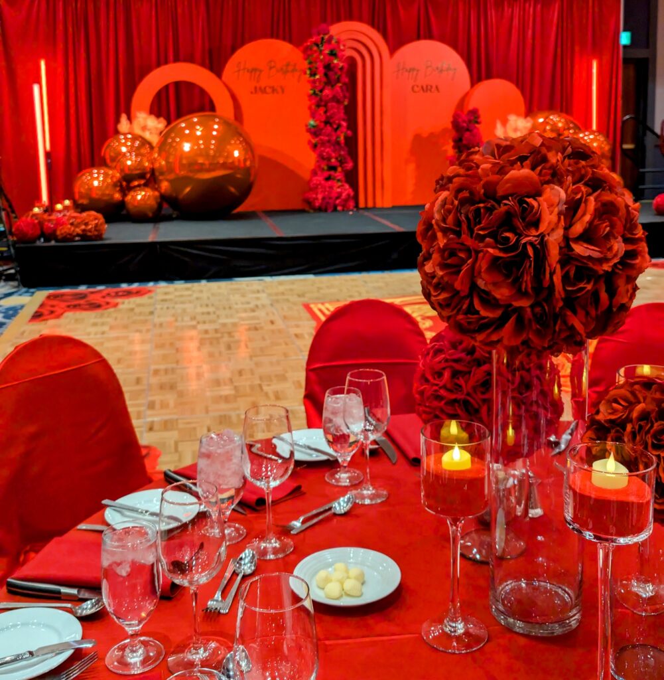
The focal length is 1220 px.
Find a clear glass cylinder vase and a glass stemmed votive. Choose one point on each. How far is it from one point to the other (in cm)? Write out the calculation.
Clear glass cylinder vase: at (534, 490), depth ≈ 155.3 cm
Glass stemmed votive: at (456, 504), depth ≈ 152.7 cm
Gap across the image ≈ 10.3 cm
Depth gap = 155.3 - 152.7 = 2.6 cm
Distance = √(gap across the image² + depth gap²) = √(10.3² + 2.6²) = 10.6 cm
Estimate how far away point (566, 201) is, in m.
1.491
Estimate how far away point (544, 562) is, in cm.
156.0
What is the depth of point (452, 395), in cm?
180.7
